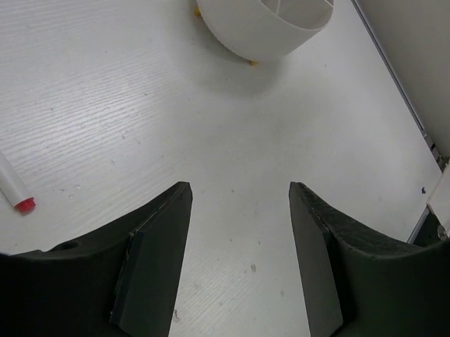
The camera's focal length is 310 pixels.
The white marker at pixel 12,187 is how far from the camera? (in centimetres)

21.9 centimetres or so.

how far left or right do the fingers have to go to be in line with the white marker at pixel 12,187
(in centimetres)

It's 16.7 centimetres to the left.

